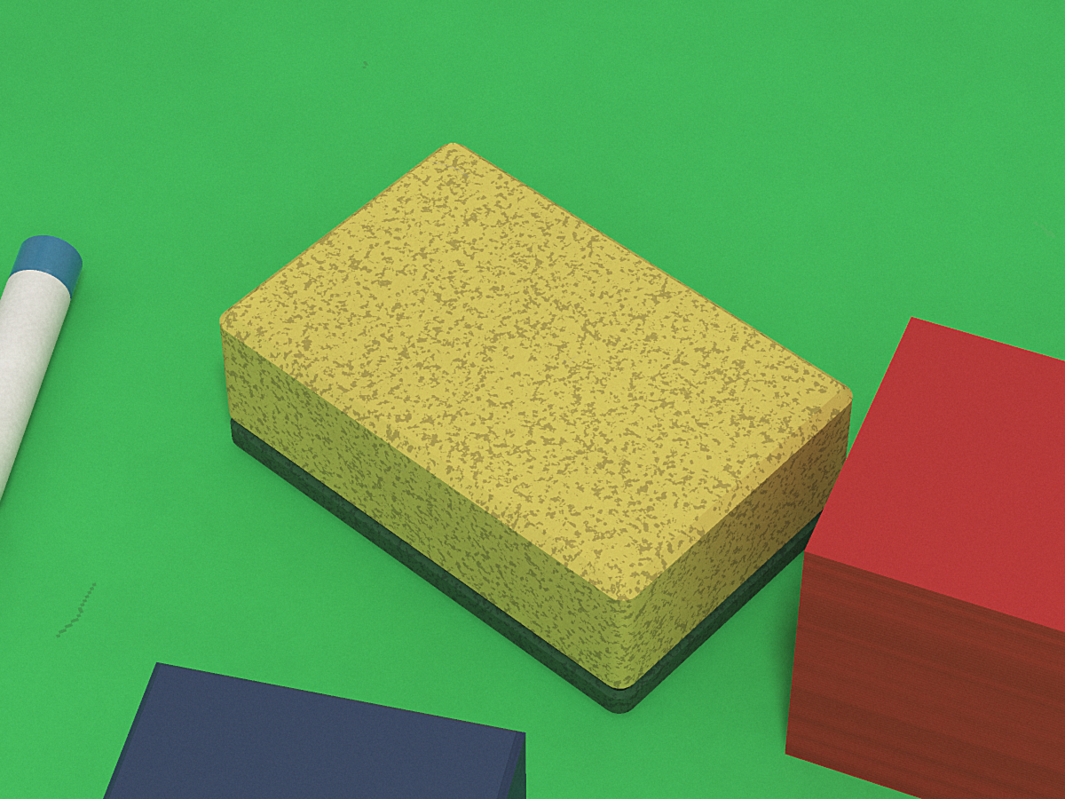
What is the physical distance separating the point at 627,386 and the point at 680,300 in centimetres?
2.2

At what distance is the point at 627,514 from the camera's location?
529 millimetres

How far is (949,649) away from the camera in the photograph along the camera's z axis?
0.502 m

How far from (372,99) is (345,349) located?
10.4 cm

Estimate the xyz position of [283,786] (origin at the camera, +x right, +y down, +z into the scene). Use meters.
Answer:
(-0.036, 0.055, 0.466)

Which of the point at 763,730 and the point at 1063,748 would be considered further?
the point at 763,730

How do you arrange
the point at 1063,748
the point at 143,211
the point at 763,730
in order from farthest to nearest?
the point at 143,211 → the point at 763,730 → the point at 1063,748

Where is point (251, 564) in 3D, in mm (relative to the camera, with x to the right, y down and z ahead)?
(-49, 29, 565)

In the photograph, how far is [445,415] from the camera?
0.544 m

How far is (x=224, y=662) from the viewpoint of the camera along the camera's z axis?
1.808 ft

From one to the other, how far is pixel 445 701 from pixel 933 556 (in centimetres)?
9.4

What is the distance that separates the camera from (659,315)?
22.00 inches

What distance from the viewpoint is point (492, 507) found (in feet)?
1.745

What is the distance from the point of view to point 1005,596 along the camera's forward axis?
493 mm

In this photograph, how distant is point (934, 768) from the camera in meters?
0.525

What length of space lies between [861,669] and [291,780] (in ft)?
0.327

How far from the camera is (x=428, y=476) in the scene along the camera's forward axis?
0.539 metres

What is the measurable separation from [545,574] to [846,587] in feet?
0.181

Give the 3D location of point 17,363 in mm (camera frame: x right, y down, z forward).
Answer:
(-92, -6, 581)

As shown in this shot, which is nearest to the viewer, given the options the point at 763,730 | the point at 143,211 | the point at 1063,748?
the point at 1063,748

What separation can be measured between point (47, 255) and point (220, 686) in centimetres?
14.6

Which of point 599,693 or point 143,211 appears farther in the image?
point 143,211

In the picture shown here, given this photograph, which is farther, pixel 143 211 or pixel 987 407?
pixel 143 211
